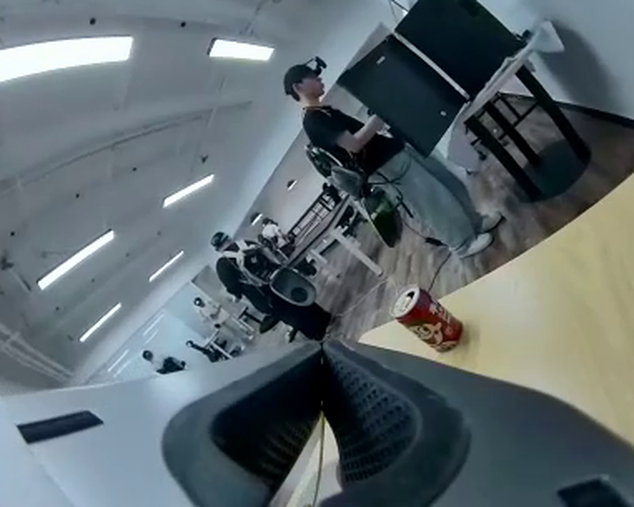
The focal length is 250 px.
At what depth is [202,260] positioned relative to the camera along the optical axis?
5085mm

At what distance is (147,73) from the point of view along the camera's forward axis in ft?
6.92

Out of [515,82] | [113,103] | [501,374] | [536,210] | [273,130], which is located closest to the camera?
[501,374]

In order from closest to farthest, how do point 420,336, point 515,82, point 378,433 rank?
point 378,433 → point 420,336 → point 515,82

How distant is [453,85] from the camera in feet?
2.90

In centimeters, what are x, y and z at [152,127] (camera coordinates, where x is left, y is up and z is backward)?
(231.2, 167.6, -285.8)

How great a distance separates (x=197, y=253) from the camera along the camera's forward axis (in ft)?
16.53

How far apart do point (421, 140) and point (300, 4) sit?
12.554 ft

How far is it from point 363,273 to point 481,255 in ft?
5.28

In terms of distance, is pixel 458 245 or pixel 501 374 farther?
pixel 458 245

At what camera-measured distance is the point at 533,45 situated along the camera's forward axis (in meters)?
0.61

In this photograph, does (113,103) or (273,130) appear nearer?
(113,103)

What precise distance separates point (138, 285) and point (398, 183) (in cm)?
581.1

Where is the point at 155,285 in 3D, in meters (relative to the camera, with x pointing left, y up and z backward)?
(3.501, -0.765, -5.024)

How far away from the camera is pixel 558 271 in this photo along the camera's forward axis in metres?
0.21

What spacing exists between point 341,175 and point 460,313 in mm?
1152

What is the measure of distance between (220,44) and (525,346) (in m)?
3.09

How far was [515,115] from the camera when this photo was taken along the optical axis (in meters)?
1.66

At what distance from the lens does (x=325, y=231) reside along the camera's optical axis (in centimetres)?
240.2

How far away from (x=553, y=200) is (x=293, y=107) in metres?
4.32

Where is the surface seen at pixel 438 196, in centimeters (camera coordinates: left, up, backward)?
(-68.2, 30.5, -129.2)

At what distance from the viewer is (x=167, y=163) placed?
4005 millimetres

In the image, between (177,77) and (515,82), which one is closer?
(515,82)
